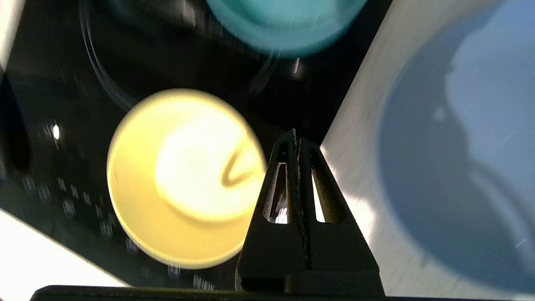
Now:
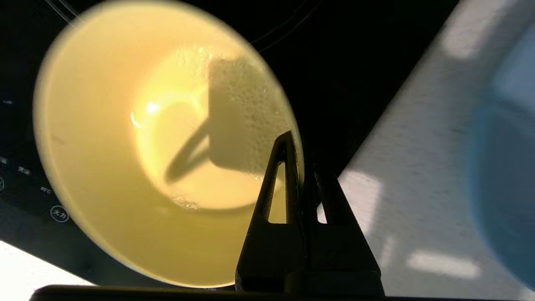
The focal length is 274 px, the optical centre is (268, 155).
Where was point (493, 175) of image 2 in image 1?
[405, 191]
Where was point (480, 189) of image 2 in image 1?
[397, 201]
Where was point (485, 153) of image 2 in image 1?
[393, 174]
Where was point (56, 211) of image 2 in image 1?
[108, 233]
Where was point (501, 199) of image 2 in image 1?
[417, 209]
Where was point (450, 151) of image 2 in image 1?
[370, 174]
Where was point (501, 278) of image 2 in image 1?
[442, 280]
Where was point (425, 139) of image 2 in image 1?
[349, 167]
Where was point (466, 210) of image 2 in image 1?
[395, 220]
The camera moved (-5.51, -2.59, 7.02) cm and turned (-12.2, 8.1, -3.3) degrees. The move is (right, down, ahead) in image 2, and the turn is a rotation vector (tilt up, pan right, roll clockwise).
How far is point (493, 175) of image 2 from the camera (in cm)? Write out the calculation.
Match in image 1: (405, 191)
Lens distortion: small
Corrected for the turn = (405, 191) rotated by (12.2, -8.1, 3.3) degrees = (358, 138)
Shift in x = 358 - 493 = -135 px
Pixels from centre = 358 - 268 = 90 px
Depth = (focal length * move right - pixels from centre * move ahead) / shift = (274 * (-5.51) - 90 * 7.02) / (-135) = (-1509.74 - 631.8) / (-135) = -2141.54 / (-135) = 15.9 cm
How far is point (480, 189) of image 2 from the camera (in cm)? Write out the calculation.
Match in image 1: (397, 201)
Lens distortion: small
Corrected for the turn = (397, 201) rotated by (12.2, -8.1, 3.3) degrees = (350, 147)
Shift in x = 350 - 480 = -130 px
Pixels from centre = 350 - 268 = 82 px
Depth = (focal length * move right - pixels from centre * move ahead) / shift = (274 * (-5.51) - 82 * 7.02) / (-130) = (-1509.74 - 575.64) / (-130) = -2085.38 / (-130) = 16.0 cm
